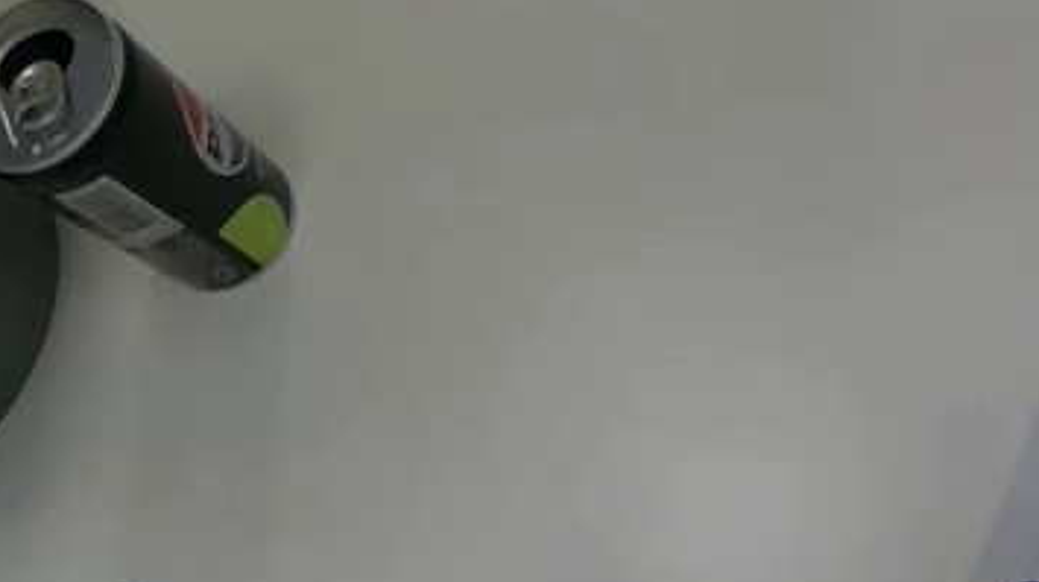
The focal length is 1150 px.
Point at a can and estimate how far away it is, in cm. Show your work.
Position in the image: (65, 100)
Edge pixels: (76, 222), (173, 76)
Span in pixels = sqrt((173 - 76)^2 + (222 - 76)^2) = 175 px
Physical span ≈ 4.9 cm
Distance from the camera = focal length * physical span / span in pixels = 1150 * 4.9 / 175 = 32.2 cm
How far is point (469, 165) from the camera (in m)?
0.381
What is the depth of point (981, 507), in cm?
31.7
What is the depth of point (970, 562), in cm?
31.3
